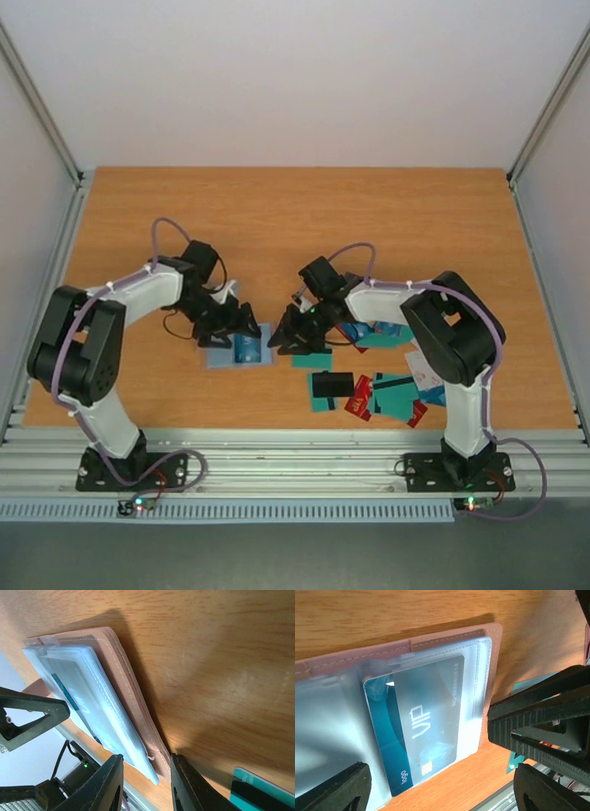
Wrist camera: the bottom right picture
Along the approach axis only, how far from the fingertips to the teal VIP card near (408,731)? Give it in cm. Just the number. 1.8
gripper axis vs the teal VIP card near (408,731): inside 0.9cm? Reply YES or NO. NO.
